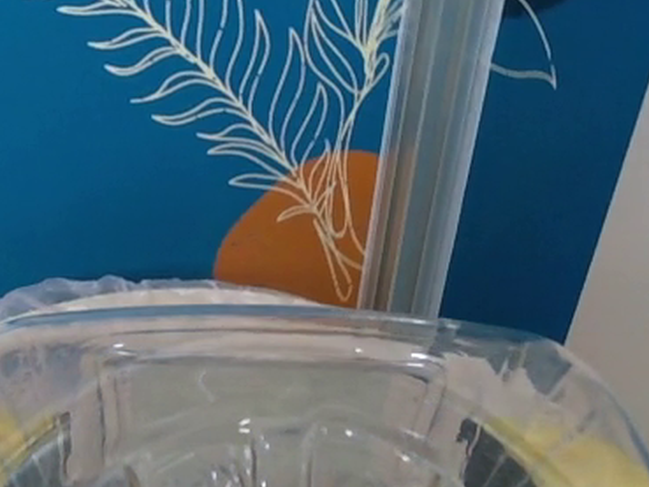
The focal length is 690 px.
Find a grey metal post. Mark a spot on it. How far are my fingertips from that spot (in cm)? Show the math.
Where the fingertips would meet: pixel (270, 452), depth ≈ 9.4 cm
Grey metal post: pixel (449, 50), depth ≈ 38.1 cm
Forward = object depth - fingertip depth = 38.1 - 9.4 = 28.7 cm
Right of the fingertips ≈ 10.3 cm
Down from the fingertips ≈ -12.0 cm
Total distance = √(forward² + right² + down²) = √(28.7² + 10.3² + (-12.0)²) = 32.8 cm
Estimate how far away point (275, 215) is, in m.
0.419
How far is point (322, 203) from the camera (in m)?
0.427
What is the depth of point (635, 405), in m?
0.309
